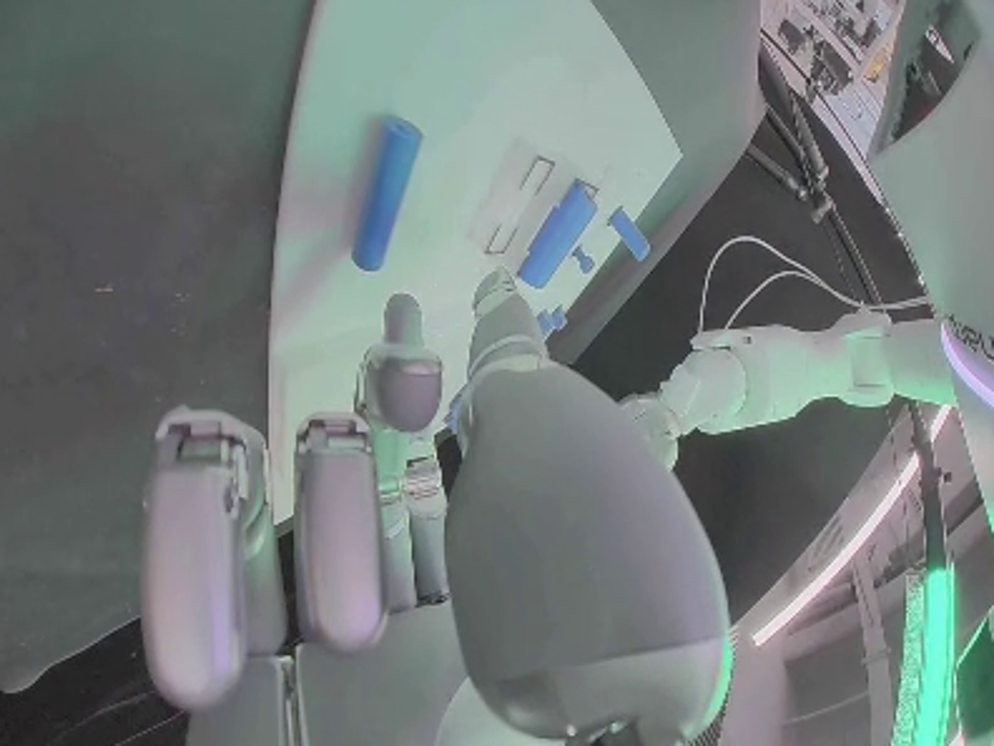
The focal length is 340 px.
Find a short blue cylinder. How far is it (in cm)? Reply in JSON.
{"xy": [400, 139], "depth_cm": 9.9}
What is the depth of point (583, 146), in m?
0.189
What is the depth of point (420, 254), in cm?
17.3
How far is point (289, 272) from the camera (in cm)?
12.5
